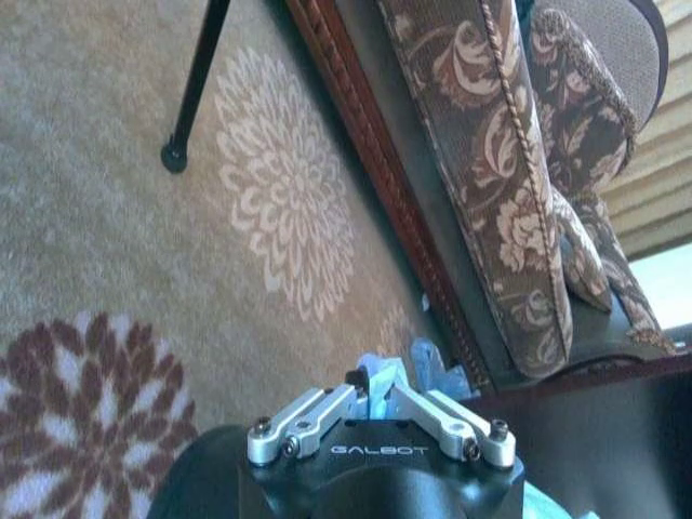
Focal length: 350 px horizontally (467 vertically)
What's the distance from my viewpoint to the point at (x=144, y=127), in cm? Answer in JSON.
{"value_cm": 46.3}
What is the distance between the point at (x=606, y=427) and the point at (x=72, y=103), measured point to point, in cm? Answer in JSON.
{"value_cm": 91.3}
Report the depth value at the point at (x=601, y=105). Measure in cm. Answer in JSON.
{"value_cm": 141.3}
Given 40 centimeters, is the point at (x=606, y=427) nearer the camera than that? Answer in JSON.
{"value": false}
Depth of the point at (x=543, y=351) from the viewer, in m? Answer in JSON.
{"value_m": 1.120}
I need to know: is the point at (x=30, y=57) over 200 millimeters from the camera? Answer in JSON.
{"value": true}
